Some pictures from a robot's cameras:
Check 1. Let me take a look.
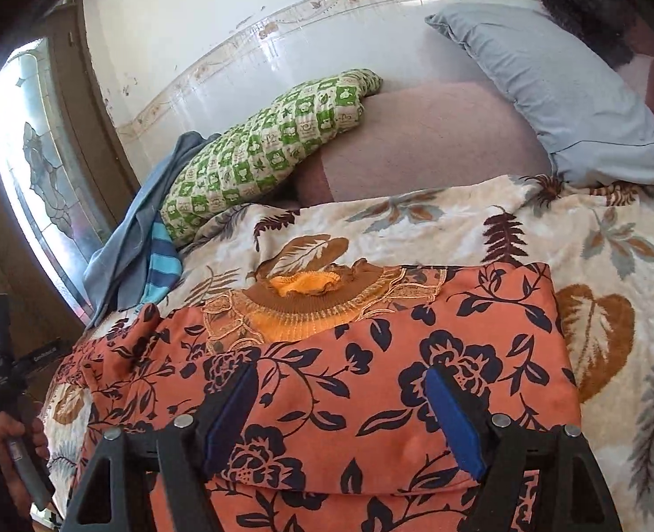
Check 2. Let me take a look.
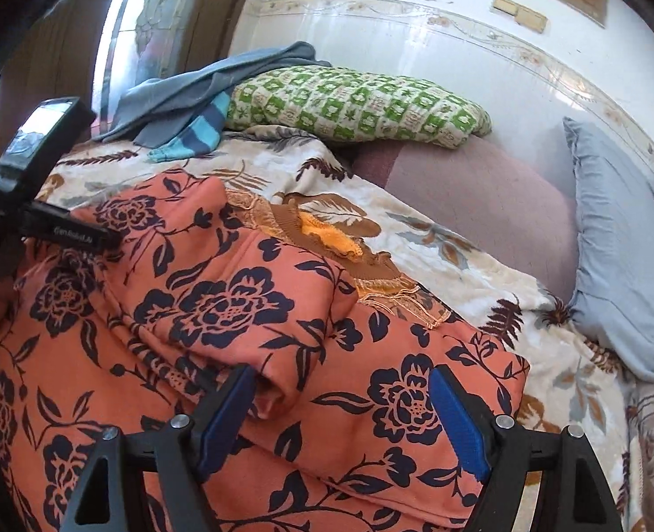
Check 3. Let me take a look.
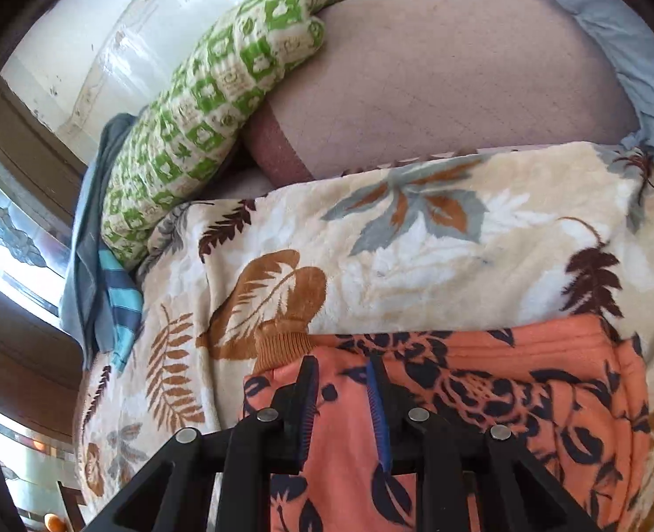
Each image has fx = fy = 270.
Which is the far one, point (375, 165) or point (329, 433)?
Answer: Point (375, 165)
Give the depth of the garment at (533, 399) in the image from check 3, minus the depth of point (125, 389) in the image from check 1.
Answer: -15.3 cm
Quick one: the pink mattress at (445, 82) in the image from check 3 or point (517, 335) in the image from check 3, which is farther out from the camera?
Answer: The pink mattress at (445, 82) in the image from check 3
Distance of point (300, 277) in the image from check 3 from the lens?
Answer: Roughly 24.5 cm
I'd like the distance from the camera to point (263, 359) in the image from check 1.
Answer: Roughly 22.2 cm
